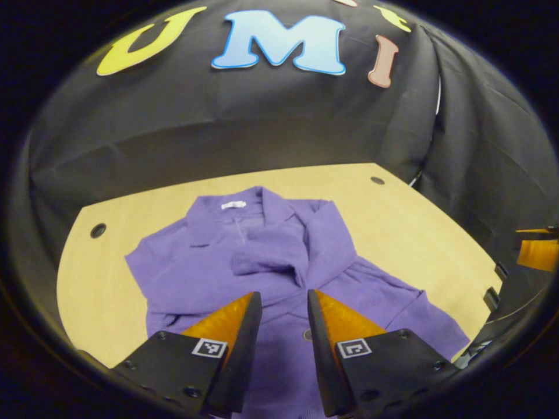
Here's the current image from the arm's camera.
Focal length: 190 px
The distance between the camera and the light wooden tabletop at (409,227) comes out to 40.0 cm.
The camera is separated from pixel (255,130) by 48.2 cm.
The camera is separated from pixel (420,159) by 70.7 cm.
